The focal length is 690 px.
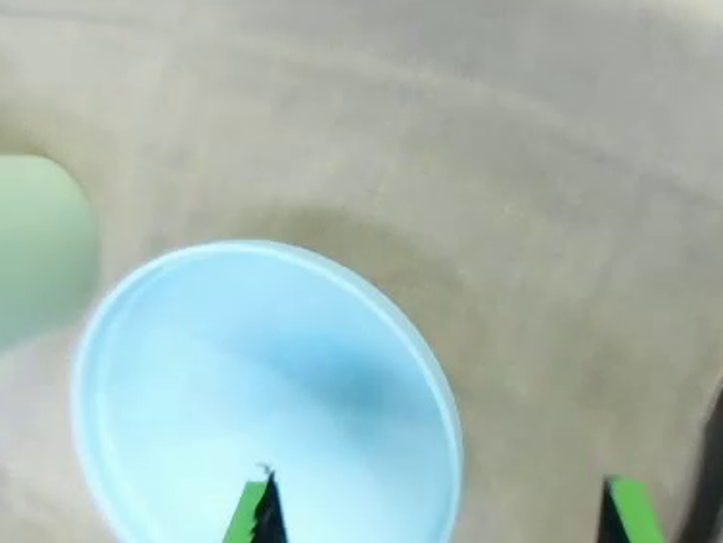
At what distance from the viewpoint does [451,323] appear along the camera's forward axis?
207 mm

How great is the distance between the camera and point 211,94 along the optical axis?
8.59 inches

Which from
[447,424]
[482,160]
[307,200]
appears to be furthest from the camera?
[307,200]

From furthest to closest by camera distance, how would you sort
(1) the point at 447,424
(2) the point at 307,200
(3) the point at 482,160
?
(2) the point at 307,200, (3) the point at 482,160, (1) the point at 447,424

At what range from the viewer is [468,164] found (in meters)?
0.20

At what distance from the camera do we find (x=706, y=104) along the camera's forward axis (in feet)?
0.53

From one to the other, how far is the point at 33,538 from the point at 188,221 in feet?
0.56

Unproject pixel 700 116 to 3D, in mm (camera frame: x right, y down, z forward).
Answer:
(87, -42, 164)

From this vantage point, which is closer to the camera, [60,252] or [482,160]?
[482,160]

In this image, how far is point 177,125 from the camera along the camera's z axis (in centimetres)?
22.4

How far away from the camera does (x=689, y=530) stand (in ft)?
0.56

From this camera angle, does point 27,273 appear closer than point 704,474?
No

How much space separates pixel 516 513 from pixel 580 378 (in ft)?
0.16

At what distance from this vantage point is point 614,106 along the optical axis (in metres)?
0.17

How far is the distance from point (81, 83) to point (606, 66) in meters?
0.18

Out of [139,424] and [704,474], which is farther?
[139,424]

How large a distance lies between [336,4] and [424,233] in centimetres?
7.3

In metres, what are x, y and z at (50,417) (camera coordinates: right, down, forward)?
(-0.130, 0.059, 0.267)

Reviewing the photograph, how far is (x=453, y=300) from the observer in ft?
0.67

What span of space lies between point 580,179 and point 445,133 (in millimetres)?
40

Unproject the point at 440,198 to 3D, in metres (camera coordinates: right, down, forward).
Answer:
(0.023, -0.021, 0.201)

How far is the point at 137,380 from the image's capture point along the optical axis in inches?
7.68

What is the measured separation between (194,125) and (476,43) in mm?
95
